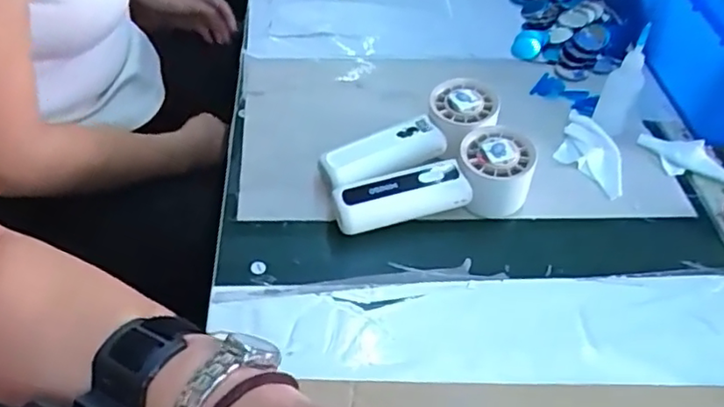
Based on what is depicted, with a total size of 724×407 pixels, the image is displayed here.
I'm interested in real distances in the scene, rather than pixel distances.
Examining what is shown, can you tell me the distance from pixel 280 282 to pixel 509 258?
17.3 centimetres

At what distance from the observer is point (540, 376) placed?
40.8 cm

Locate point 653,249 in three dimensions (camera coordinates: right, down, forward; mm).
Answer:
(230, 36, 492)

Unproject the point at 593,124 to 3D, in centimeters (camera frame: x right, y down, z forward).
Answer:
(21.4, -7.3, 57.4)

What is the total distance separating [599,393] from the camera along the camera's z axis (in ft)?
1.32

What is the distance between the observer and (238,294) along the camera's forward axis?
0.43 metres

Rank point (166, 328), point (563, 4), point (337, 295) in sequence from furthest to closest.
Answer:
point (563, 4) → point (337, 295) → point (166, 328)

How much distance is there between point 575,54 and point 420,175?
299 mm

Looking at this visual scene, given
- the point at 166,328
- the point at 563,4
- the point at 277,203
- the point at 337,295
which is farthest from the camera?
the point at 563,4

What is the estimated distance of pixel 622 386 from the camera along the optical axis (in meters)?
0.41

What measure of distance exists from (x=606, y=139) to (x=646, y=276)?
0.483 ft

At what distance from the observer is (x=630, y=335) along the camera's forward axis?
0.44 meters

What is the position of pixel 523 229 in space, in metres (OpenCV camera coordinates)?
(0.130, 0.021, 0.500)

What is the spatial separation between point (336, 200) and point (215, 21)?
1.807 feet

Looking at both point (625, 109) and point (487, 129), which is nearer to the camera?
point (487, 129)

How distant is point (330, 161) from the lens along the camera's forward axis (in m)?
0.49

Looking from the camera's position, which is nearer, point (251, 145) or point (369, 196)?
point (369, 196)

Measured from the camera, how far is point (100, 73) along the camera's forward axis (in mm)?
688

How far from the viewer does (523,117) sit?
59.4cm

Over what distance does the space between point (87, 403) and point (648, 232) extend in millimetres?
426

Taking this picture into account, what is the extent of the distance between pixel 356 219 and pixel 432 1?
14.63 inches

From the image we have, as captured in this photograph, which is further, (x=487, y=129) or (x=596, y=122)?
(x=596, y=122)

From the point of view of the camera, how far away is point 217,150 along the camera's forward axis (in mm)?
771
